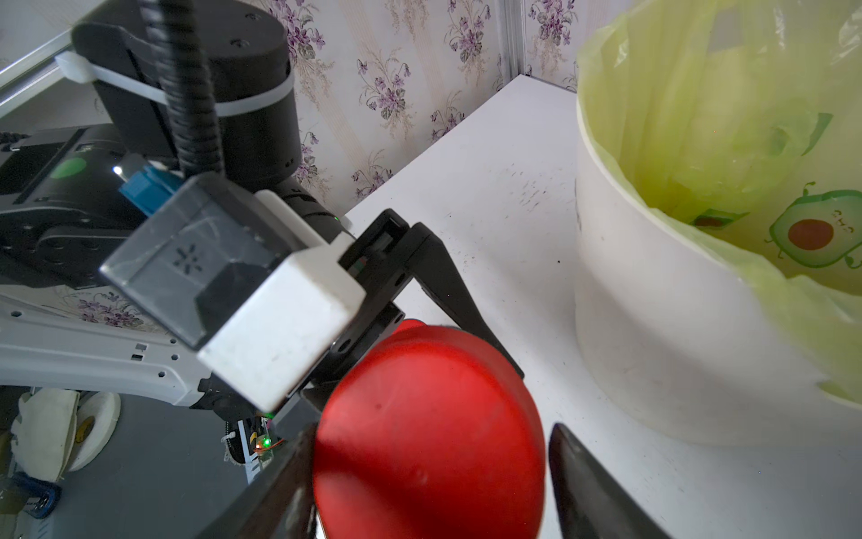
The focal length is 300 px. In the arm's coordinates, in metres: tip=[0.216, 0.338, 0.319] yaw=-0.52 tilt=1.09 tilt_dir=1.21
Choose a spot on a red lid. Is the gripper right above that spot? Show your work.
Red lid: pixel (429, 450)
Spot straight below the gripper: (435, 440)
Gap right in the image ≈ 0.002 m
Gap up in the image ≈ -0.003 m
Image right, in the arm's axes = (cos(yaw), sin(yaw)) = (cos(-0.52), sin(-0.52)) = (0.868, -0.497)
Image up, in the arm's axes = (-sin(yaw), cos(yaw)) = (0.497, 0.868)
Move = gap right × image right + gap up × image up = 0.002 × (0.868, -0.497) + (-0.003) × (0.497, 0.868) = (0.000, -0.004) m
New position = tip + move = (0.216, 0.338) + (0.000, -0.004) = (0.216, 0.334) m
Length of the move = √(0.000² + (-0.004)²) = 0.004 m
Lined up (within 0.02 m)? 0.004 < 0.02, so yes
